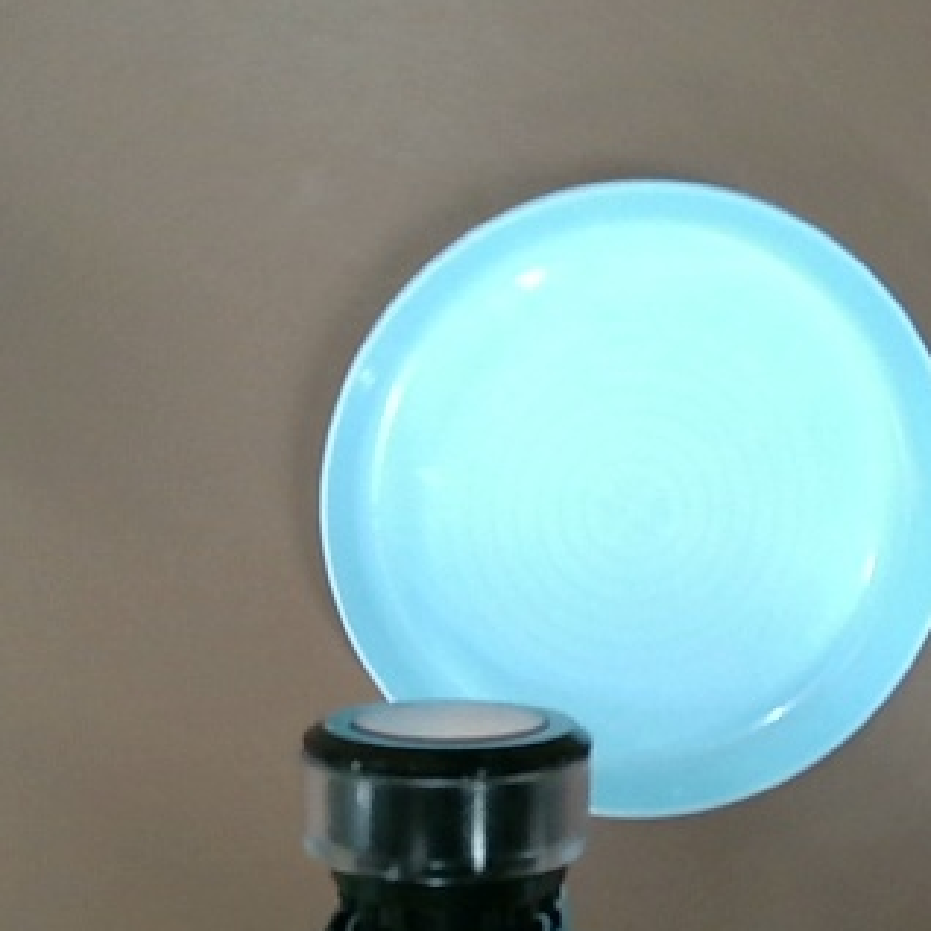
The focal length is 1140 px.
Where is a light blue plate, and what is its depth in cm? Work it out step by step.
Location: (642, 478)
Edge pixels: (371, 337), (924, 637)
Size in the image = sqrt((924 - 371)^2 + (637 - 337)^2) = 629 px
True size: about 18.5 cm
Distance = focal length * true size / size in the image = 1140 * 18.5 / 629 = 33.5 cm
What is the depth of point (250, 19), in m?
0.315
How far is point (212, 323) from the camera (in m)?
0.335
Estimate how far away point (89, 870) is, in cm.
37.8
